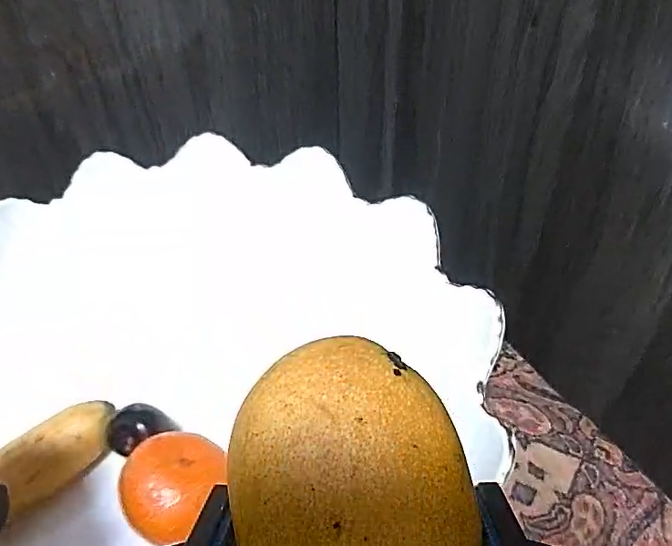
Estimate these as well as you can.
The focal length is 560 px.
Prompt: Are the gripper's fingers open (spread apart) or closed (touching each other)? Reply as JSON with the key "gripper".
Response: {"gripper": "open"}

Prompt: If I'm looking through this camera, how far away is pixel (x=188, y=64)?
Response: Approximately 34.0cm.

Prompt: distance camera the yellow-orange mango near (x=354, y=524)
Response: 8.6cm or so.

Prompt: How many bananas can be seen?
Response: One banana

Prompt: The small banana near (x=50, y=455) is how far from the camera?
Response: Maybe 20.9cm.

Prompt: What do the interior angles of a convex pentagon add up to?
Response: The interior angles of a convex pentagon add up to 540 degrees.

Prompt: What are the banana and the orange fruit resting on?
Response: They are resting on a white dish with a scalloped edge.

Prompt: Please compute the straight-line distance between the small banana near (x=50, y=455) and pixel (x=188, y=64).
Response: They're about 25.0cm apart.

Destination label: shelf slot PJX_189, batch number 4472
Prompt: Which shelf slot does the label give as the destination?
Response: PJX_189

